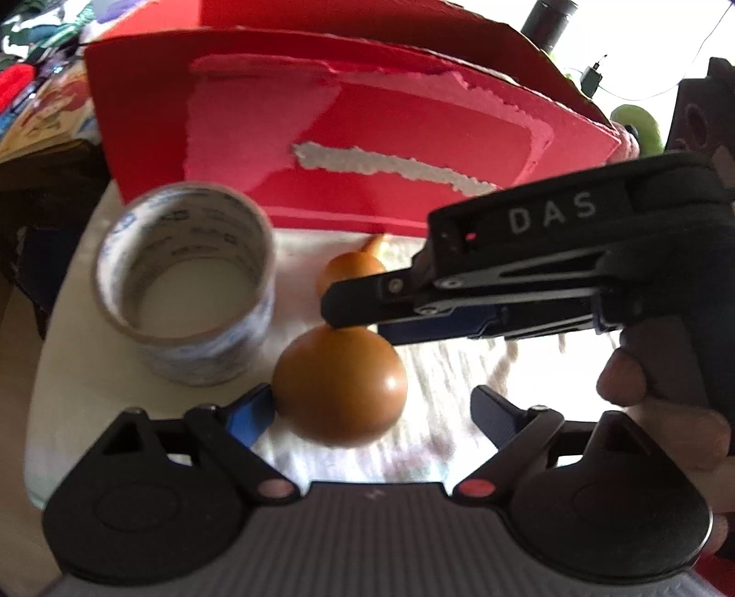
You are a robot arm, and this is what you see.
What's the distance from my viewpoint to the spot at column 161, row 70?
Around 9.9 cm.

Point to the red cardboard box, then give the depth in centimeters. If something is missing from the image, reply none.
column 367, row 138, 15.8 cm

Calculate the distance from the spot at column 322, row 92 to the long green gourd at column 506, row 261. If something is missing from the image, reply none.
none

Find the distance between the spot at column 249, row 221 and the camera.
Around 15.1 cm.

